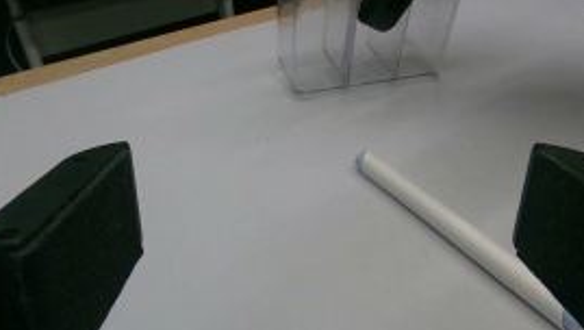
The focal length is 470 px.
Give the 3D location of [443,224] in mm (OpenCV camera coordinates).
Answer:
(78, 31, 239)

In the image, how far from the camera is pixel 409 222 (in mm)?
254

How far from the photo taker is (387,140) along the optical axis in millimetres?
325

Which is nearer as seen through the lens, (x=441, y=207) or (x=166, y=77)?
(x=441, y=207)

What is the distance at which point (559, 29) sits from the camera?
487mm

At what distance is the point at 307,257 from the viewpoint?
0.236m

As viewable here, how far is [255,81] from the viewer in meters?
0.414

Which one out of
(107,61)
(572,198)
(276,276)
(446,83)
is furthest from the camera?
(107,61)

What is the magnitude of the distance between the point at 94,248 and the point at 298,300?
0.481 feet

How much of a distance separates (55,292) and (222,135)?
0.274 meters

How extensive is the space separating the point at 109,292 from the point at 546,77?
40.9cm

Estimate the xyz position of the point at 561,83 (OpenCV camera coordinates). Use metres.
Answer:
(0.220, -0.067, 0.386)

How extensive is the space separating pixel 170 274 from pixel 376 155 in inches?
6.00

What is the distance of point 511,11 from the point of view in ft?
1.772

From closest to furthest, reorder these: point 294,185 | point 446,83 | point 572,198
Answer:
point 572,198
point 294,185
point 446,83

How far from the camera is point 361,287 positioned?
8.60 inches

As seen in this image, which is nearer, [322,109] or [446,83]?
[322,109]

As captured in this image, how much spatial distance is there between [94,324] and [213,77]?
0.360m

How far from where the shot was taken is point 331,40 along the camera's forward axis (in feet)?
1.173

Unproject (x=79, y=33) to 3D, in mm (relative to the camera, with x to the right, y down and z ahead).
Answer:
(-765, -471, 1719)

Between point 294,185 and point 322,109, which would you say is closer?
point 294,185

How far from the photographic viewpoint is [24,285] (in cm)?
6.3

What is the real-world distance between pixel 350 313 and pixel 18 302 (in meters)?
0.163
